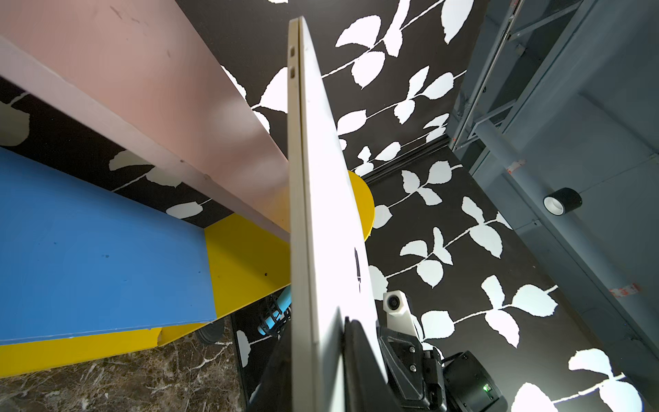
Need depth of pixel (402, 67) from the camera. The estimated depth of pixel (402, 67) from the camera is 53.6 cm.
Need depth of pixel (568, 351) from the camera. The estimated depth of pixel (568, 351) from the camera is 59.4 cm.
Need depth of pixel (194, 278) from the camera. The estimated depth of pixel (194, 278) from the camera is 46.7 cm.
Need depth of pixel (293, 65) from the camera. The estimated depth of pixel (293, 65) from the camera is 9.9 cm.
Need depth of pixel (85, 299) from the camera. The estimated depth of pixel (85, 299) from the camera is 28.2 cm.
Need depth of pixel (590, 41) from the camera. The estimated depth of pixel (590, 41) from the camera is 158.5 cm.
